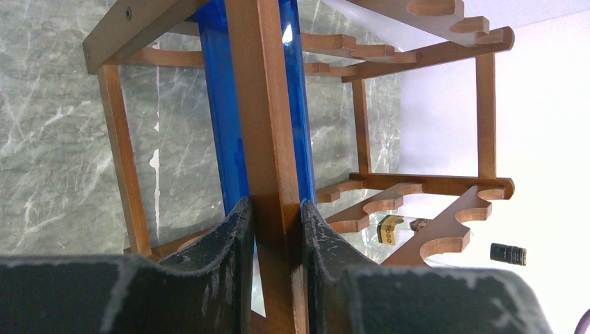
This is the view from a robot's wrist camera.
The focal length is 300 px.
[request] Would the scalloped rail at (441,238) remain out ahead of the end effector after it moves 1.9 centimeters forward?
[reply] Yep
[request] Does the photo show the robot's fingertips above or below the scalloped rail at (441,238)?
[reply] Above
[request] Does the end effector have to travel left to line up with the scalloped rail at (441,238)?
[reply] Nope
